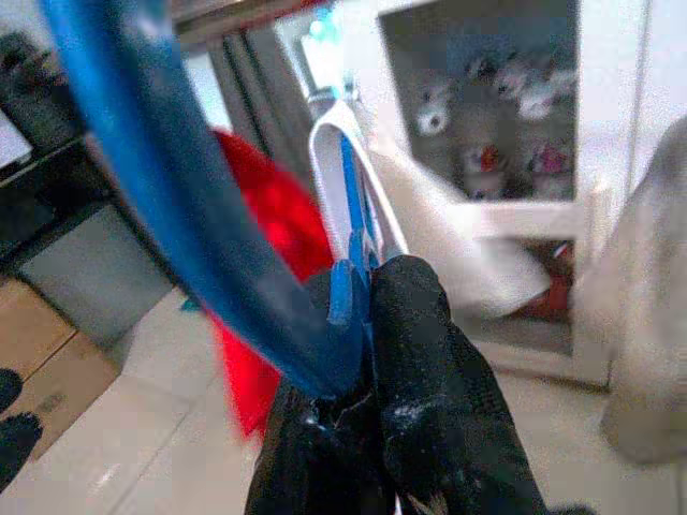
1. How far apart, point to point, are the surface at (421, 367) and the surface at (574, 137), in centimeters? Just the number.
62.9
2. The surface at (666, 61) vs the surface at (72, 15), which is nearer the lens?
surface at (72, 15)
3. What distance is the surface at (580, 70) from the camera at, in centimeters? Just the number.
53.2
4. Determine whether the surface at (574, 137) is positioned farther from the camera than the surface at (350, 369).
Yep.
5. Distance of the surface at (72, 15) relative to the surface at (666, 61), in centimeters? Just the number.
61.5
